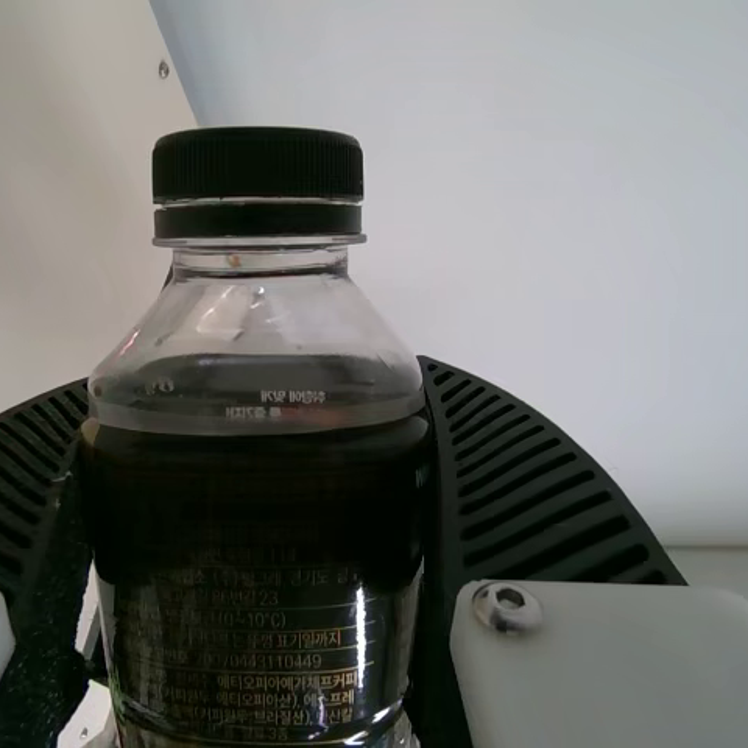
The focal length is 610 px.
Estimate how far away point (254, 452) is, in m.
0.088
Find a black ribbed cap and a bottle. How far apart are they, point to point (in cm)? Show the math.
Black ribbed cap: pixel (217, 162), depth: about 9.6 cm
Bottle: pixel (254, 452), depth: about 8.8 cm
Difference in the image plane: about 4.5 cm
Depth difference = 9.6 - 8.8 = 0.8 cm
Straight-line distance = sqrt(difference in the image plane^2 + depth difference^2) = sqrt(4.5^2 + 0.8^2) = 4.6 cm
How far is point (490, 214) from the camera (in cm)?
64.1
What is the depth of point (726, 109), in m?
0.491
